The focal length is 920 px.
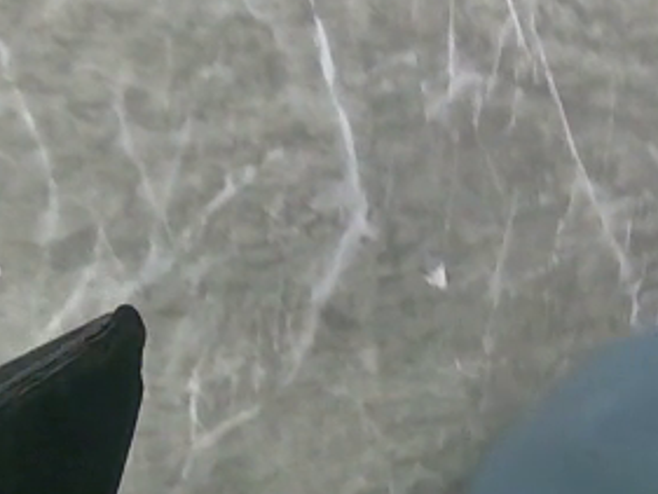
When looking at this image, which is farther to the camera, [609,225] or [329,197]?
[609,225]

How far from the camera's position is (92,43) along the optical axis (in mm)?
387

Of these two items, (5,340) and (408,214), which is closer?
(5,340)

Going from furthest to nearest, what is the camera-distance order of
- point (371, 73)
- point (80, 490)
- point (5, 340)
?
point (371, 73) > point (5, 340) > point (80, 490)

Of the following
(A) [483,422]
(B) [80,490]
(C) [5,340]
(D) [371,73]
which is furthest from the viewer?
(D) [371,73]

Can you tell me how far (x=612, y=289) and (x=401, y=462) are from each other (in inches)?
5.05

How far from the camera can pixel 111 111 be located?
1.253 ft

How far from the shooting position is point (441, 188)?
406 mm

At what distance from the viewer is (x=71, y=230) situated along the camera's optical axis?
367 mm

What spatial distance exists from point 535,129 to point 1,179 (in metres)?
0.231

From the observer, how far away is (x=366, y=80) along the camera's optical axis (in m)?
0.411

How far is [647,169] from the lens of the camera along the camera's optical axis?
1.422 feet

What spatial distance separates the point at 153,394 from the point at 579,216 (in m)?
0.205

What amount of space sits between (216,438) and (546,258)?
0.540ft

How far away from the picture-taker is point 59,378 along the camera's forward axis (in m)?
0.123

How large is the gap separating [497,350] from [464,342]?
0.051 ft

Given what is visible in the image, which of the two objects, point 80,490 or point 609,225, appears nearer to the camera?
point 80,490

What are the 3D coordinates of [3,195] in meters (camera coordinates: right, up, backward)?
(-0.122, 0.020, -0.365)

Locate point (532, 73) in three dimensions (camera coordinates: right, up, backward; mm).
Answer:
(98, 83, -432)

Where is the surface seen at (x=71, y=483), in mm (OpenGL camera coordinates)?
(-34, -31, -127)

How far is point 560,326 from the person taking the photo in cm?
40.2

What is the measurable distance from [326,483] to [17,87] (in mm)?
198

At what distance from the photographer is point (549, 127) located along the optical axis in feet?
1.399
